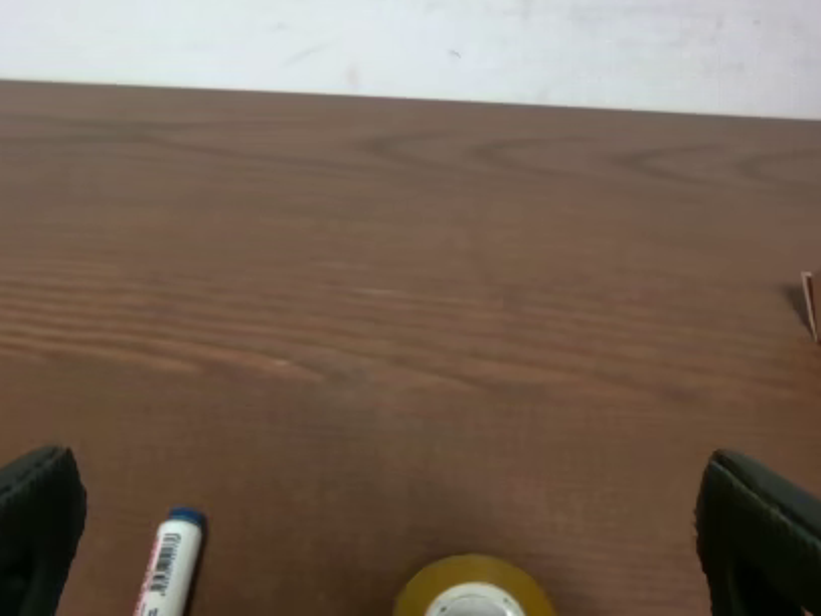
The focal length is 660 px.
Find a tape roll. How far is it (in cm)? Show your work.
Pixel: (475, 584)
Opposite edges: (407, 584), (538, 584)
Size in pixels = 538 - 407 = 131 px
Actual size ≈ 4.3 cm
Distance from the camera = focal length × actual size / size in pixels = 660 × 4.3 / 131 = 21.7 cm
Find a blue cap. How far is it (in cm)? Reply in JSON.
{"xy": [180, 514], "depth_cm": 23.9}
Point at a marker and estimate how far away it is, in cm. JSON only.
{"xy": [176, 554], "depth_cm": 22.5}
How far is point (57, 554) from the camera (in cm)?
9.5
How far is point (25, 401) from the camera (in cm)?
29.8
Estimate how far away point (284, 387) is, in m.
0.309
